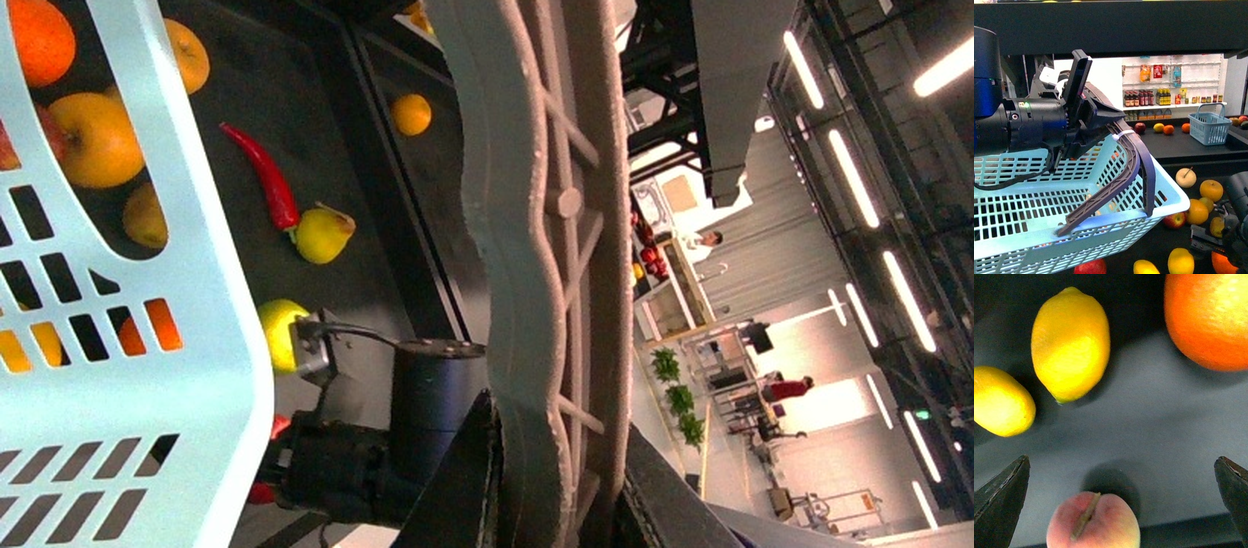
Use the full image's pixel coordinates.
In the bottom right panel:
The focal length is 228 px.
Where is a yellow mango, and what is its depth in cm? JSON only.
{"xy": [1070, 342], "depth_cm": 16.3}
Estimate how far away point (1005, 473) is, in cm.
8.5
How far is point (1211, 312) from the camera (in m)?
0.114
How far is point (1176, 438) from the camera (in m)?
0.198
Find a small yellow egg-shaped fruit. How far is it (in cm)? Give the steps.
Position in the image: (998, 401)
Edges: (977, 424), (1015, 380)
Apparent size = √((1015 − 977)² + (424 − 380)²) = 58 px
Physical size ≈ 5.3 cm
Distance from the camera = focal length × physical size ÷ apparent size = 228 × 5.3 ÷ 58 = 20.8 cm
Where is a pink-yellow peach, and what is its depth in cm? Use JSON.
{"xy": [1093, 522], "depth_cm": 18.1}
